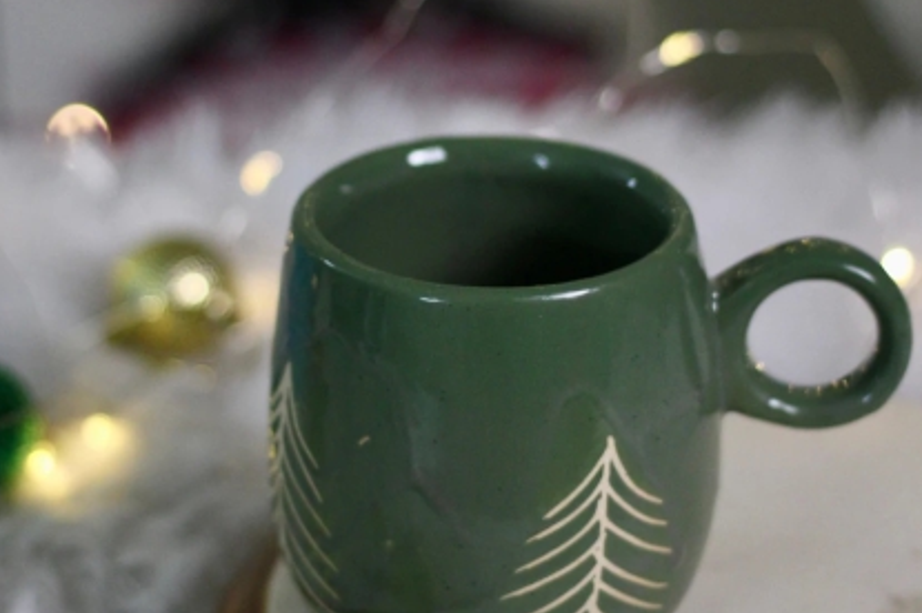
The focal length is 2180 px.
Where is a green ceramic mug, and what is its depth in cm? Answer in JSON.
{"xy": [518, 400], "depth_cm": 39.9}
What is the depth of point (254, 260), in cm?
58.7
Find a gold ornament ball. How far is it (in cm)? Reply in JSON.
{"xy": [172, 298], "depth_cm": 56.4}
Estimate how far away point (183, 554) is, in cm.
49.1
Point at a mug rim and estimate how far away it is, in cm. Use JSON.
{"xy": [438, 154], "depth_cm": 45.9}
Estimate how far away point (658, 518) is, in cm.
41.5
